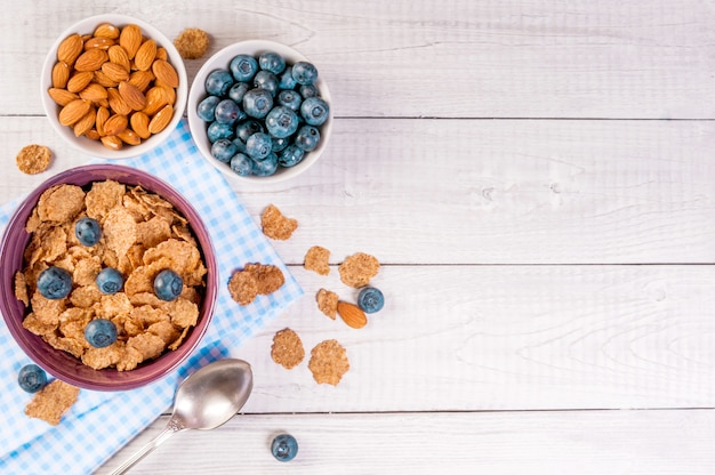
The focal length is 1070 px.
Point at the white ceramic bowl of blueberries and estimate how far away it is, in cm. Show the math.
Location: (259, 112)
Edges: (201, 69), (319, 155)
Apparent span = sqrt((319 - 201)^2 + (155 - 69)^2) = 146 px
True span ≈ 9.4 cm
Depth = focal length * true span / apparent span = 1070 * 9.4 / 146 = 68.9 cm
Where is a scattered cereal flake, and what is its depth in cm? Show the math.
Location: (53, 402)
Edges: (30, 416), (78, 387)
Apparent span = sqrt((78 - 30)^2 + (416 - 387)^2) = 56 px
True span ≈ 3.6 cm
Depth = focal length * true span / apparent span = 1070 * 3.6 / 56 = 68.8 cm
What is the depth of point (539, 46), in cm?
75.2
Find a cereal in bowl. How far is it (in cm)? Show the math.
Location: (109, 274)
Edges: (40, 196), (175, 347)
Apparent span = sqrt((175 - 40)^2 + (347 - 196)^2) = 203 px
True span ≈ 12.5 cm
Depth = focal length * true span / apparent span = 1070 * 12.5 / 203 = 65.9 cm
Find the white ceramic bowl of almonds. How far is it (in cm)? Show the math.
Location: (113, 86)
Edges: (45, 59), (183, 113)
Apparent span = sqrt((183 - 45)^2 + (113 - 59)^2) = 148 px
True span ≈ 9.5 cm
Depth = focal length * true span / apparent span = 1070 * 9.5 / 148 = 68.7 cm
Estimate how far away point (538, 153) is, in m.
0.753
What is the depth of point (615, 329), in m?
0.761
